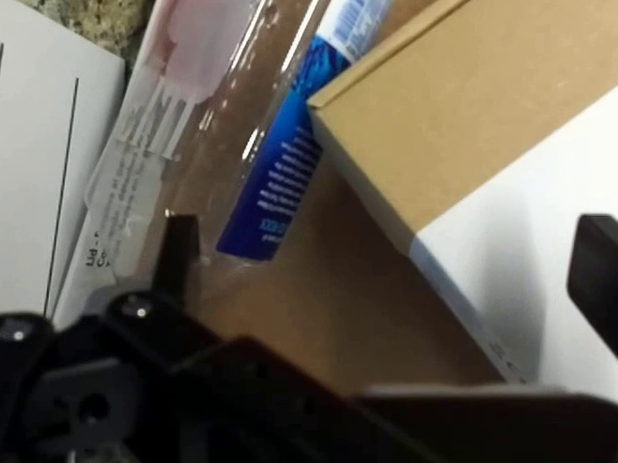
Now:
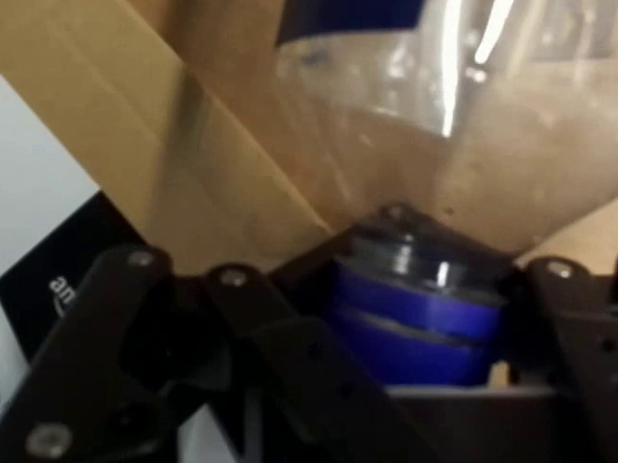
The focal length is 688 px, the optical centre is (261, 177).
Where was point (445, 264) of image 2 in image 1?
out of view
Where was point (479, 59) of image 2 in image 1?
out of view
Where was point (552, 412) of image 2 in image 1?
on the gripper
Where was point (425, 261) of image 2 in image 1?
out of view
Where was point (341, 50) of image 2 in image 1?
out of view
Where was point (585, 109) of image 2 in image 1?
out of view
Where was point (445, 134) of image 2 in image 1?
out of view
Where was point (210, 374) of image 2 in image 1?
on the gripper
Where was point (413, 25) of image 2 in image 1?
out of view
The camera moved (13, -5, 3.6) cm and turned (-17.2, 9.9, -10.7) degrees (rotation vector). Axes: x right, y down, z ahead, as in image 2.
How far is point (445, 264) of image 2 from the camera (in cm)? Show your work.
Match in image 1: out of view, so can't triangulate
Depth by eye ≈ 12.7 cm
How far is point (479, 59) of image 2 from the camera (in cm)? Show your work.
Match in image 1: out of view, so can't triangulate
Depth by eye ≈ 11.1 cm
